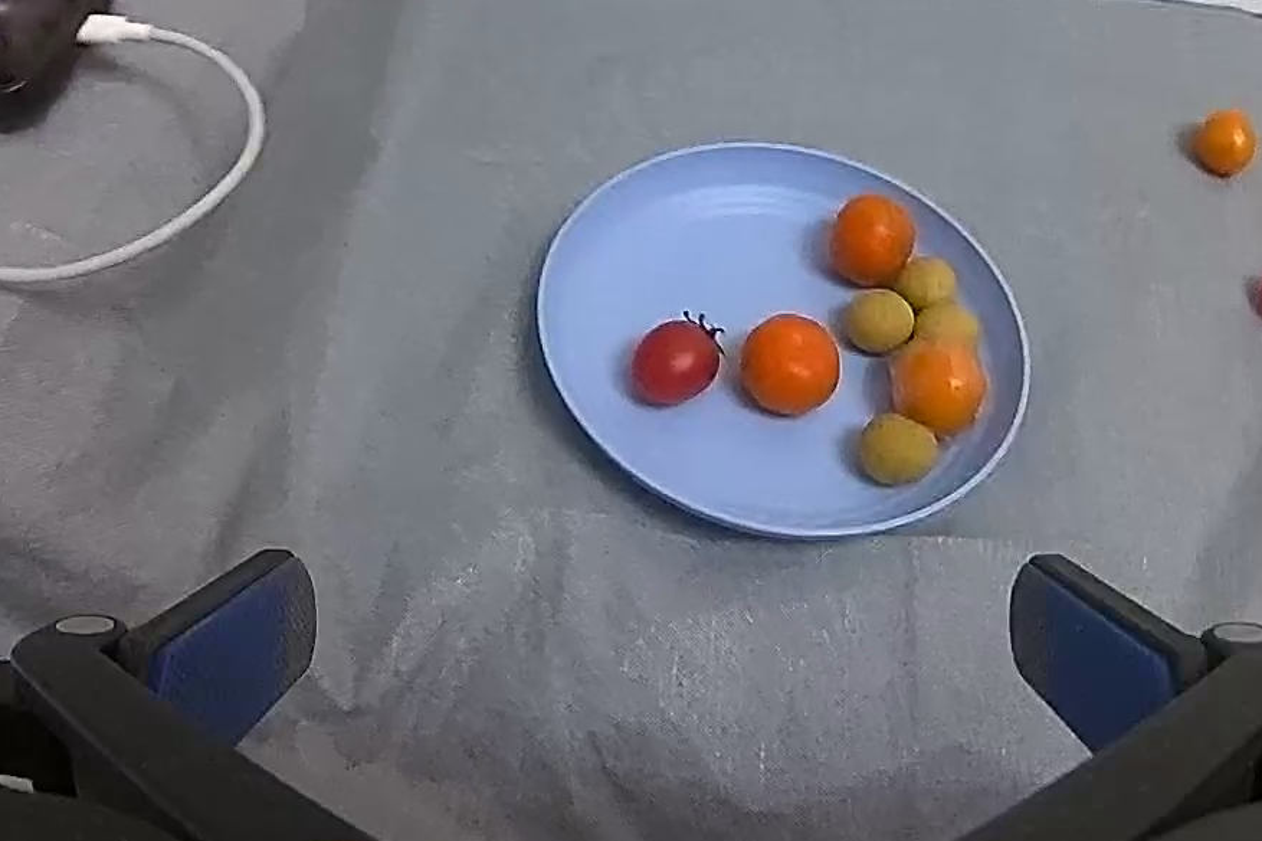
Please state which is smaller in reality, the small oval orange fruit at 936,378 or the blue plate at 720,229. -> The small oval orange fruit.
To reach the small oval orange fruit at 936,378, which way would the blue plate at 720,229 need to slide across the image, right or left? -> Right.
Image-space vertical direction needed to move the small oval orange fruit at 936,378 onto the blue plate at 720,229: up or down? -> Up.
